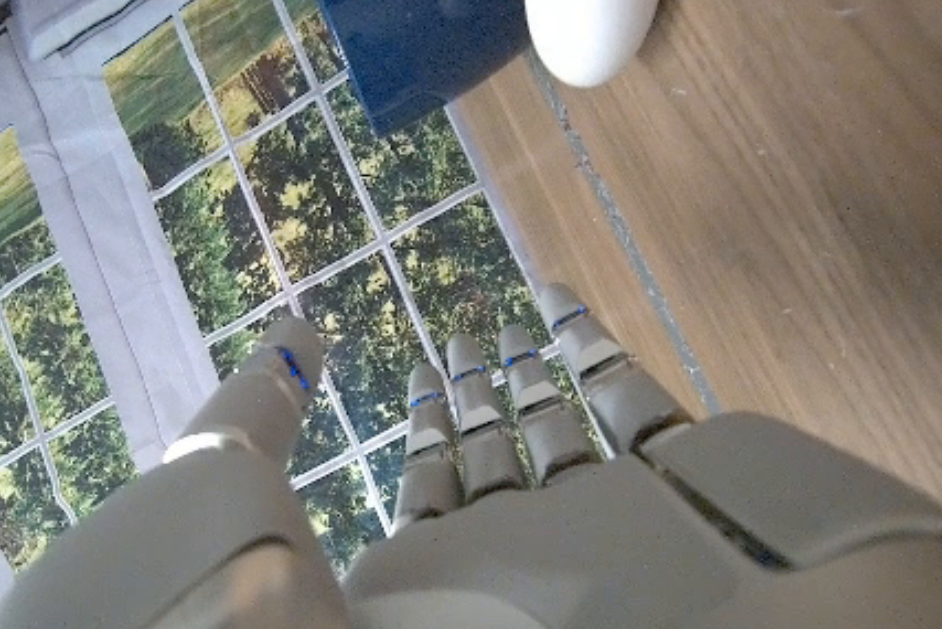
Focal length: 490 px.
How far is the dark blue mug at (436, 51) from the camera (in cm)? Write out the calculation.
Physical size ≈ 8.4 cm
Edge pixels: (343, 51), (519, 51)
Size in the image = 519 - 343 = 176 px
Distance from the camera = focal length * physical size / size in the image = 490 * 8.4 / 176 = 23.4 cm
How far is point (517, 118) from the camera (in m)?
0.380
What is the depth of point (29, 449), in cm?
65.7
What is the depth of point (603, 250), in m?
0.324
